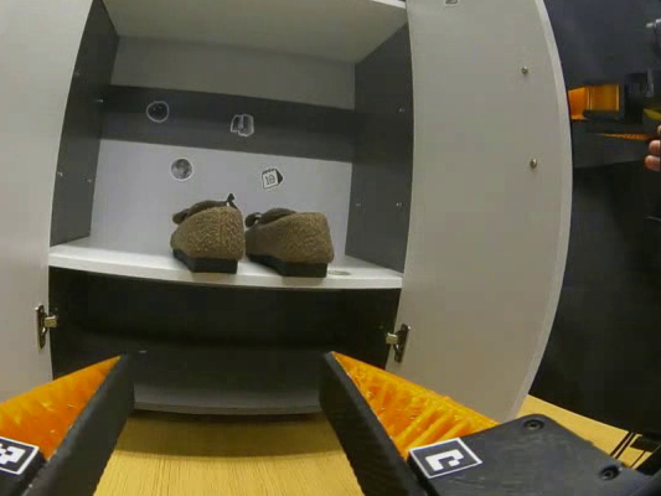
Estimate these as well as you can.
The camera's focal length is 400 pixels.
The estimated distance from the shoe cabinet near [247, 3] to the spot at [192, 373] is 0.666 m.
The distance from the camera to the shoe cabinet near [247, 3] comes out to 0.474 m.
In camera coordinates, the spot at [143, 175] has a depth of 0.638 m.
